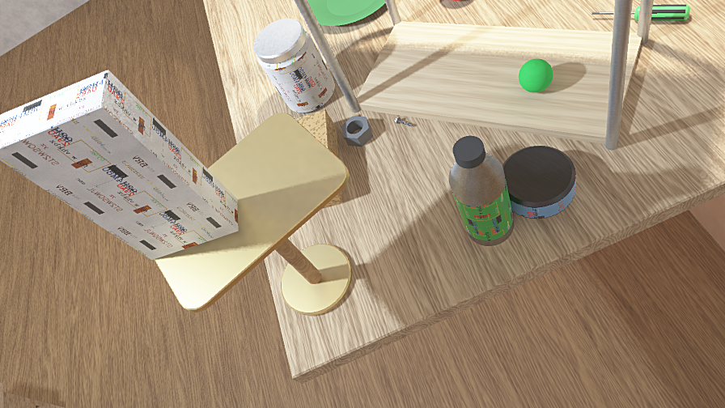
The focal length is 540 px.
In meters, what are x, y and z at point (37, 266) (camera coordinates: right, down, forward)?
(-1.238, 0.239, 2.053)

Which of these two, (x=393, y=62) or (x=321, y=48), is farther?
(x=393, y=62)

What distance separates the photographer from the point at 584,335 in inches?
50.90

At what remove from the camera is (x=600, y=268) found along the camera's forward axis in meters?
1.36

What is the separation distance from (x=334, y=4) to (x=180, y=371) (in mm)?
1182

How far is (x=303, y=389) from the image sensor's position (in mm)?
1456

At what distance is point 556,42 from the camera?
0.74 metres

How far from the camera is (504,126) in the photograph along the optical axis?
70.3 cm

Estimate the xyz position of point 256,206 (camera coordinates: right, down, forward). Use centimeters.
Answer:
(-10.3, 0.2, 51.9)

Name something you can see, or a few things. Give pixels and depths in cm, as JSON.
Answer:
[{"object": "screwdriver", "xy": [662, 12], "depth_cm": 70.1}, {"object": "ball", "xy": [536, 75], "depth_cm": 67.3}, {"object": "bottle", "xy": [481, 193], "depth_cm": 54.0}, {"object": "nut", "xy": [353, 127], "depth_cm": 78.8}]

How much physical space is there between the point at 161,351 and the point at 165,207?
136.6cm

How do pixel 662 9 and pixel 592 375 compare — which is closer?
pixel 662 9

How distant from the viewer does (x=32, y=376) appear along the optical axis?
5.860 feet

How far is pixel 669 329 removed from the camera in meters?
1.24

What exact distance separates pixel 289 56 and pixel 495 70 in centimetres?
28.8

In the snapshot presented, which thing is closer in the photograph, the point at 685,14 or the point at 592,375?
the point at 685,14

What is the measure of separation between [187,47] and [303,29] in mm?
1920

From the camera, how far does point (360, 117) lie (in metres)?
0.78
